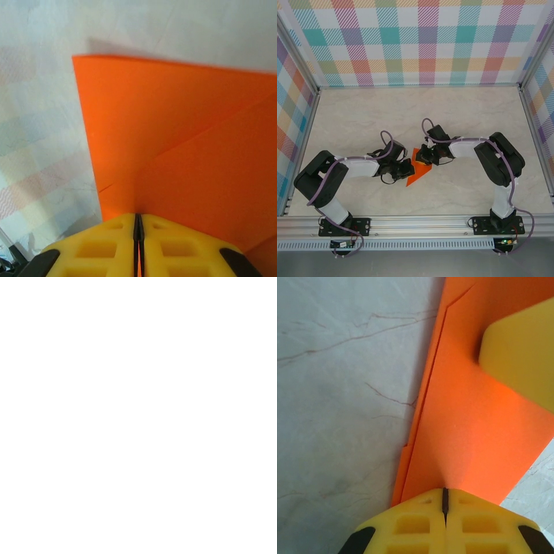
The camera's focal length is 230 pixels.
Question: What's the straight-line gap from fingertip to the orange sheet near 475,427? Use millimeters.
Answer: 33 mm

